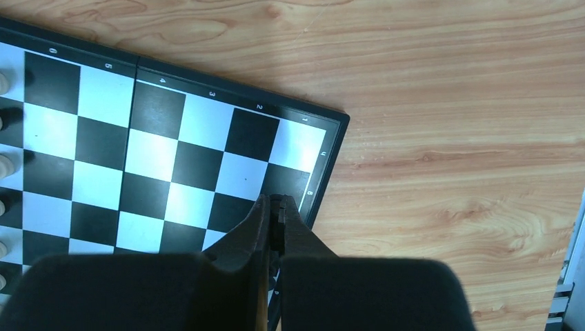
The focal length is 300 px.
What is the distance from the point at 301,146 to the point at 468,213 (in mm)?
165

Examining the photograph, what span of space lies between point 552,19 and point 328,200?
205 mm

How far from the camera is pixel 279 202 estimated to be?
5.15 inches

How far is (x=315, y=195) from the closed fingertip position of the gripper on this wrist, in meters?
0.077

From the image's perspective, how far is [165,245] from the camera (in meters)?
0.226

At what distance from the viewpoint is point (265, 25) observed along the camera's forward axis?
7.72 inches

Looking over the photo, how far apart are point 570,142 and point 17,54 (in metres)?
0.401

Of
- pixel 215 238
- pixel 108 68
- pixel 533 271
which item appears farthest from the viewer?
pixel 533 271

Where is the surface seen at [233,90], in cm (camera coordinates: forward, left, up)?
(19.4, 3.7, 4.8)

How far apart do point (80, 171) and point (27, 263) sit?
3.61 inches

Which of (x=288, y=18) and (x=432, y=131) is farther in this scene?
(x=432, y=131)

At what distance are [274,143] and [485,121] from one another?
16.6 cm

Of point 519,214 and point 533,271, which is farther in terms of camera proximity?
point 533,271

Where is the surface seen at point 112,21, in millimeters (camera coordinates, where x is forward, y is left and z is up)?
(189, 114, 91)

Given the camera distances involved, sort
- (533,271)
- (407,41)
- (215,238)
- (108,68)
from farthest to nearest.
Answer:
(533,271) > (215,238) > (407,41) > (108,68)

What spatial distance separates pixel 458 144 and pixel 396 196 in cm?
6.4

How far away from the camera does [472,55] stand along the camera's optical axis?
0.212 metres

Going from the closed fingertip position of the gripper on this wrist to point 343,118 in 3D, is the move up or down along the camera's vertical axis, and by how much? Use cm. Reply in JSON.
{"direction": "up", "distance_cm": 5.0}

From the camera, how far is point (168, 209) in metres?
0.217

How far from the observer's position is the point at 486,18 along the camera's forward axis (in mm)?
205

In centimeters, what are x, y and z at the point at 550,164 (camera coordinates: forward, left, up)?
(24.6, -21.8, -0.1)

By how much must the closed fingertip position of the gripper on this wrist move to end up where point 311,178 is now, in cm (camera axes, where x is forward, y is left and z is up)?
(6.8, -2.2, 0.8)

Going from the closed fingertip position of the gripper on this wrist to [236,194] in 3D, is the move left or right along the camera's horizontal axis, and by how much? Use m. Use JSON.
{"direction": "left", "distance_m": 0.033}

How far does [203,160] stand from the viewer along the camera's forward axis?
206 millimetres

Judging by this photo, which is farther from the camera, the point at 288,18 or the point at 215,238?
the point at 215,238

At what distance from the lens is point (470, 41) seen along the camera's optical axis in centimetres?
20.9

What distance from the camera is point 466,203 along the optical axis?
0.253m
